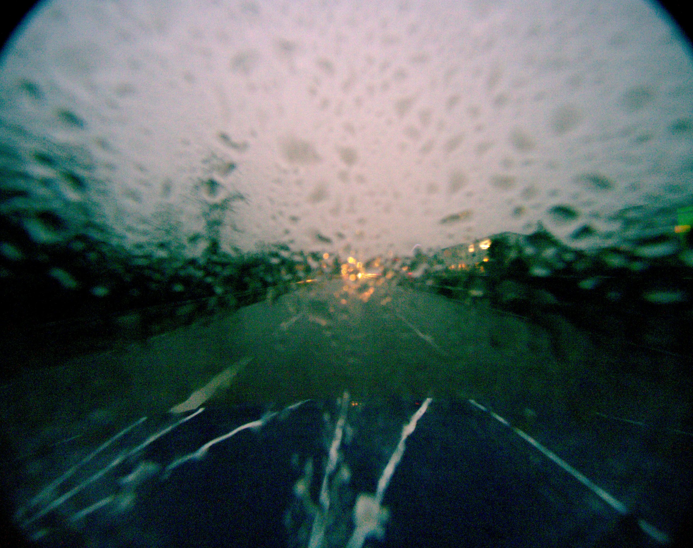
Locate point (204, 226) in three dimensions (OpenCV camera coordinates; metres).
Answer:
(-15.00, -5.26, 25.48)

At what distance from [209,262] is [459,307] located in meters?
25.0

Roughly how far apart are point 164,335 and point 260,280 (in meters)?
22.9

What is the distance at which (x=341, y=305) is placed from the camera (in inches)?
503

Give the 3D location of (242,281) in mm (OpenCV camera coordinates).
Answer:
(-11621, 557, 26727)

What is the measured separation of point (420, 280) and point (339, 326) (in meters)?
15.7

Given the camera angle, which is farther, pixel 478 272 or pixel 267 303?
pixel 478 272

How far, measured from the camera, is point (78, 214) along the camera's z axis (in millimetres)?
29386

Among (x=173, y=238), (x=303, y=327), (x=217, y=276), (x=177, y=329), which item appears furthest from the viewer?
(x=173, y=238)

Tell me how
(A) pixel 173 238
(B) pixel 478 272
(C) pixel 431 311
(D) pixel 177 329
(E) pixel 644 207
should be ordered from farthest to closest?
(A) pixel 173 238, (E) pixel 644 207, (B) pixel 478 272, (C) pixel 431 311, (D) pixel 177 329

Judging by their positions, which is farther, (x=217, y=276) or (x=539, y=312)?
(x=217, y=276)

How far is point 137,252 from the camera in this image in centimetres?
4397

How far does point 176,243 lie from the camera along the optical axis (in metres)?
60.0

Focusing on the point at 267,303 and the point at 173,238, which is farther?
the point at 173,238

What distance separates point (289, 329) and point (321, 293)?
518 inches

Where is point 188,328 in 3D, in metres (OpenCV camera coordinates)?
(-5.54, 1.80, 8.43)

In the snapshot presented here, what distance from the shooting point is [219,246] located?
2685 cm

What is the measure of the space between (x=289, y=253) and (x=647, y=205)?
7248cm

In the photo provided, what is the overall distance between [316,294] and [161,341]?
44.4 ft

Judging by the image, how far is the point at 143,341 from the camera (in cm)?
704

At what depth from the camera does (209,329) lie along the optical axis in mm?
8136

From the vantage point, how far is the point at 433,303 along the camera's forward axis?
12.2 m

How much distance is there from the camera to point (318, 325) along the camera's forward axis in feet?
26.3
